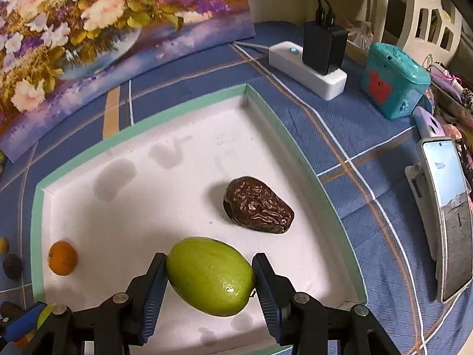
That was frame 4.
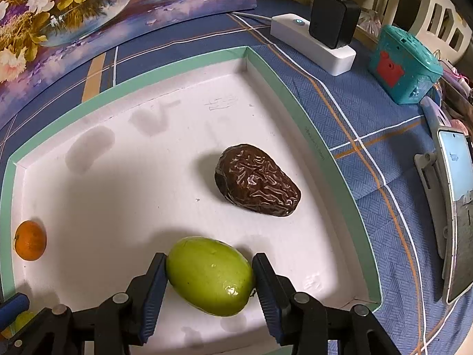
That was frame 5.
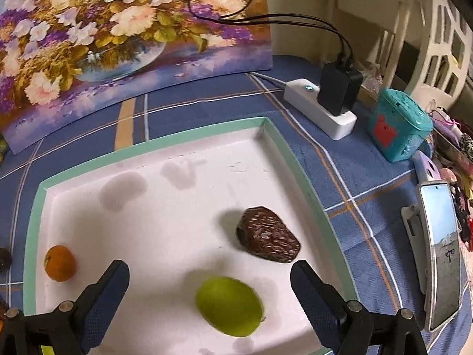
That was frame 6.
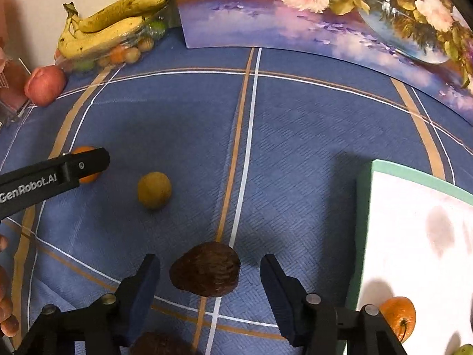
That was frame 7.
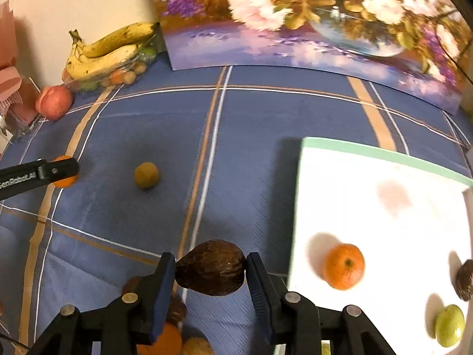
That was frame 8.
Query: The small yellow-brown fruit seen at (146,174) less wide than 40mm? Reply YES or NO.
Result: YES
